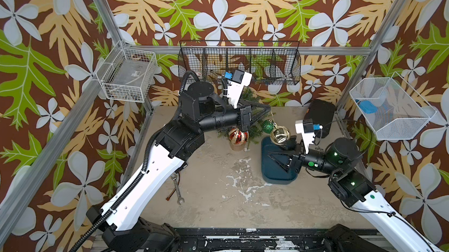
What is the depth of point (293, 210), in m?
0.853
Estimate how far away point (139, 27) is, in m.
0.885
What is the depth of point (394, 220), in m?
0.448
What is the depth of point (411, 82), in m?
0.748
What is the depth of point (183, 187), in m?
0.924
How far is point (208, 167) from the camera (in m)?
0.991
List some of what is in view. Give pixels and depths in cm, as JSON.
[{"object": "black base rail", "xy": [255, 242], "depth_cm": 77.4}, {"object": "silver wrench", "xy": [173, 177], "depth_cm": 94.1}, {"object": "white mesh basket", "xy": [400, 114], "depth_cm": 80.1}, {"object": "blue object in basket", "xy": [367, 106], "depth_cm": 88.0}, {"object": "white wire basket", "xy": [128, 74], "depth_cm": 87.4}]
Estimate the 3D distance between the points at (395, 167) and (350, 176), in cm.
46.5
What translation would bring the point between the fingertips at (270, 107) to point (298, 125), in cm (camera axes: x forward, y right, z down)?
1.8, 7.9, 4.7
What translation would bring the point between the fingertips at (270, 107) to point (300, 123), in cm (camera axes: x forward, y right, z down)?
1.4, 8.5, 4.1
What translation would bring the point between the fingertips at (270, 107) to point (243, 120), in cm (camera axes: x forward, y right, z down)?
-6.1, -7.5, 3.5
